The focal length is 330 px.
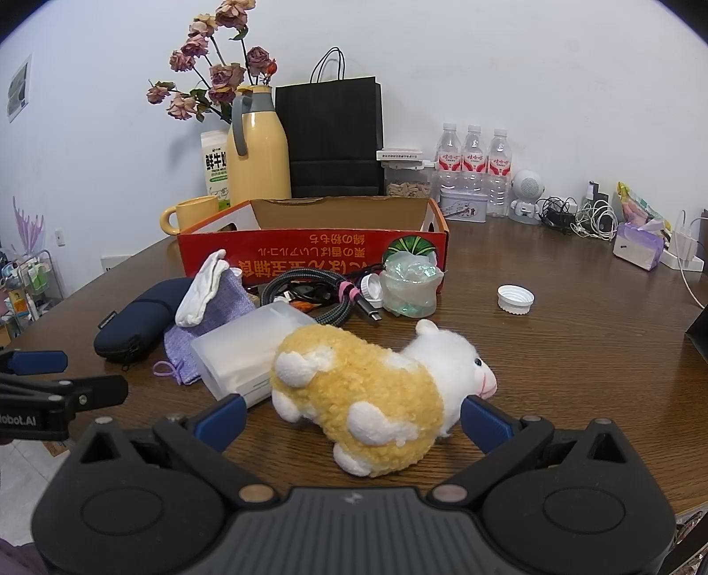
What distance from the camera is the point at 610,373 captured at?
0.225 meters

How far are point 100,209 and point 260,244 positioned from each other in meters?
1.217

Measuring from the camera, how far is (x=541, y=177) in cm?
69.6

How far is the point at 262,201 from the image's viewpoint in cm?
55.2

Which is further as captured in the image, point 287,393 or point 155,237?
point 155,237

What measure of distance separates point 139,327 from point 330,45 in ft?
2.685

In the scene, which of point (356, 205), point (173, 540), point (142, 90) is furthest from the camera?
point (142, 90)

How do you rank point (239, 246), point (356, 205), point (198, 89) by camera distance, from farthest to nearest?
point (198, 89), point (356, 205), point (239, 246)

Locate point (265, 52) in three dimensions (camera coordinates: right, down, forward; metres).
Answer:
(-0.196, -0.586, 0.523)

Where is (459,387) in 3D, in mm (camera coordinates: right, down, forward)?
(57, 37, 172)

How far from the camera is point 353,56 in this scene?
0.637 metres

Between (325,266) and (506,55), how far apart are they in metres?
0.752

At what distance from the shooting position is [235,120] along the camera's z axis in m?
0.512

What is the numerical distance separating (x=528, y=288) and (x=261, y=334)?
326 mm

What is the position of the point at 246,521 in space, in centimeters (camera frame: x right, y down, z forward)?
(-1.8, 3.5, 4.6)

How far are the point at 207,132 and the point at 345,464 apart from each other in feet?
2.714

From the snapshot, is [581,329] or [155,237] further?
[155,237]

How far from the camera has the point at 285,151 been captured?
62.4 centimetres

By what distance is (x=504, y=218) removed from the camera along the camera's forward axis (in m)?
0.735

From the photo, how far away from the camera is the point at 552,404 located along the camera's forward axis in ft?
0.669

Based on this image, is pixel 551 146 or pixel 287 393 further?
pixel 551 146

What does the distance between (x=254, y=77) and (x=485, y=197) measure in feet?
1.943

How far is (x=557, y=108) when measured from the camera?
0.588 m
